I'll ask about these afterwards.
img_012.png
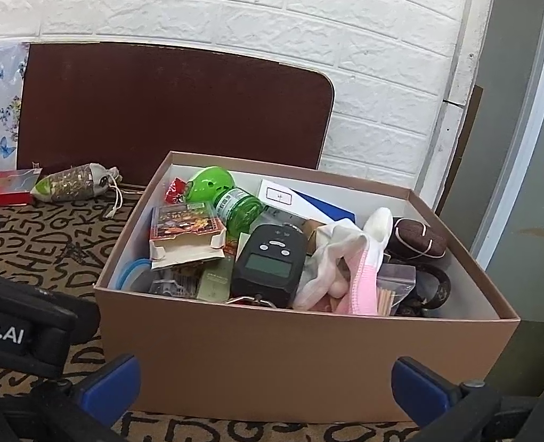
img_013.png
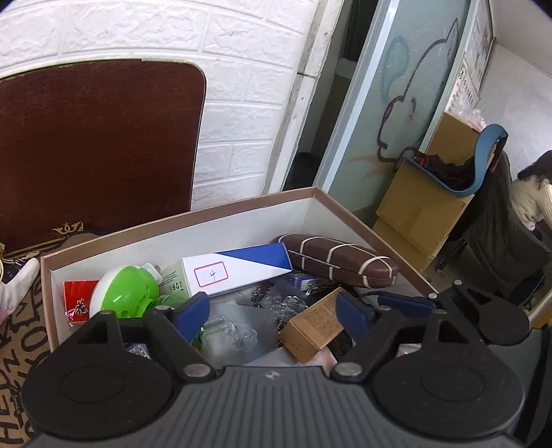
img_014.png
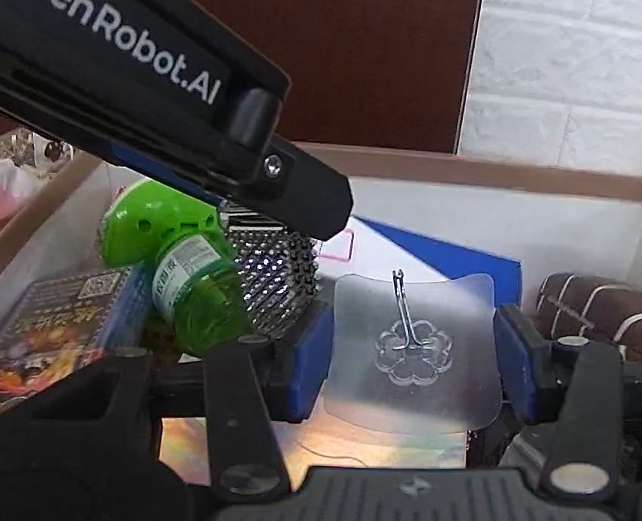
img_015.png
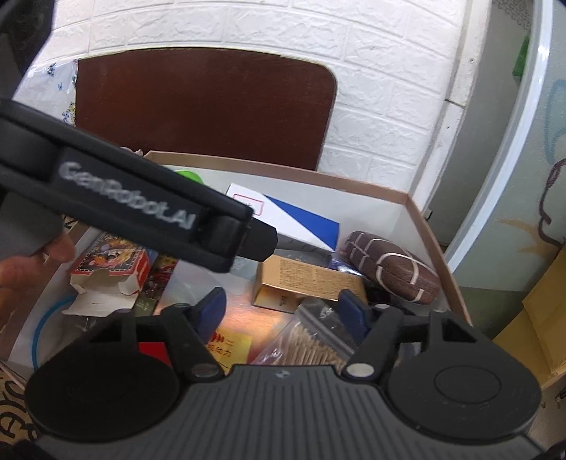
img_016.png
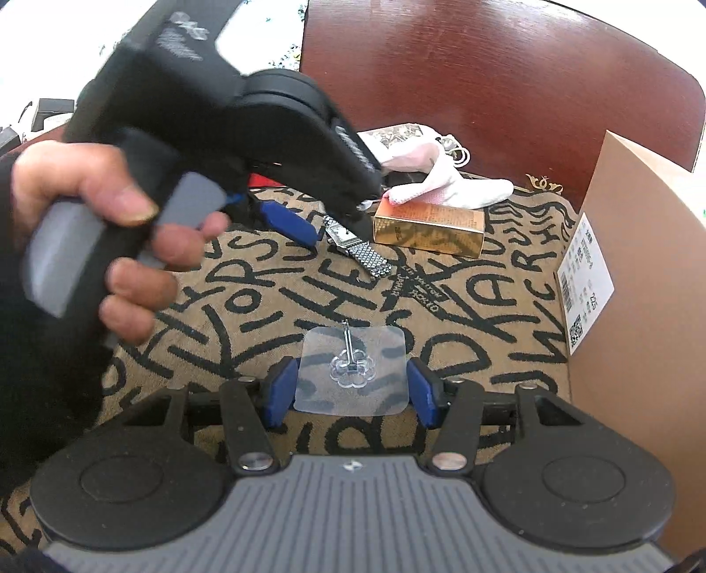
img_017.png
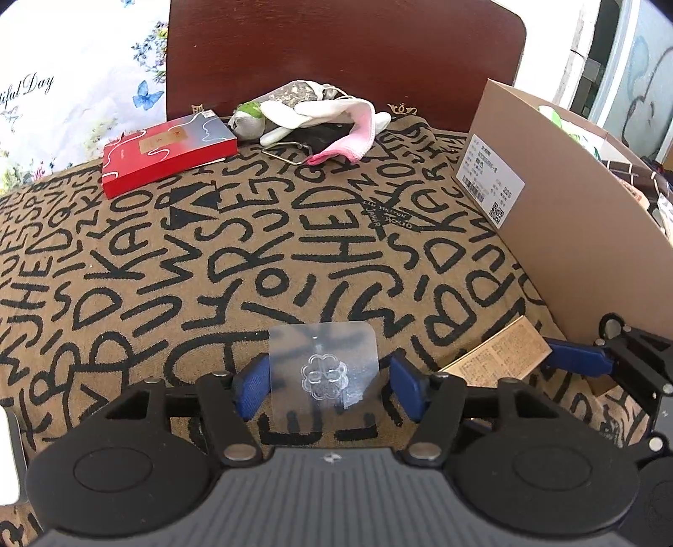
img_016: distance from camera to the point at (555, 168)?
0.298 m
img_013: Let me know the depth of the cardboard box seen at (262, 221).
0.282 m
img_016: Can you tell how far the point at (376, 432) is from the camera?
0.138 m
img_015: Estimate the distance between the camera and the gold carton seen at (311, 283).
0.176 m
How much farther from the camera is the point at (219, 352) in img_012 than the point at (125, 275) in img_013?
0.090 m
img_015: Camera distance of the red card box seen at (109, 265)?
0.155 m
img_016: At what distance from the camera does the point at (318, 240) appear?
0.251 m
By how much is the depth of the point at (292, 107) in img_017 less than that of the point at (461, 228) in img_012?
1.375 m
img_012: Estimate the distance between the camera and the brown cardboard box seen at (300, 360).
0.244 m
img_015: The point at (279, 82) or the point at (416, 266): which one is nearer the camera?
the point at (416, 266)
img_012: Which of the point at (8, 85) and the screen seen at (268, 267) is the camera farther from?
the point at (8, 85)
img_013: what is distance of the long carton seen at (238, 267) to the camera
0.211 m
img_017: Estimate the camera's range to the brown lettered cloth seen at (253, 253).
0.210 m
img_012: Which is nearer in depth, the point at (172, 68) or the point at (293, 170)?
the point at (293, 170)
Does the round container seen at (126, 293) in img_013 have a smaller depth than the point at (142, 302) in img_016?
no
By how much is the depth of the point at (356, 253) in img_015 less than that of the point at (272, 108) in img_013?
0.205 m
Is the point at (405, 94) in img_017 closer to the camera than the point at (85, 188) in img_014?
no
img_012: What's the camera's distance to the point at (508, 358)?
0.910 m
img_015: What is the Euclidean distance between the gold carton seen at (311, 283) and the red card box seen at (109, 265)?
0.142 m
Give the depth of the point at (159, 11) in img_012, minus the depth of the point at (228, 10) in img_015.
0.234 m
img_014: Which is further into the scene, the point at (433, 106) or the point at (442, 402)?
the point at (433, 106)
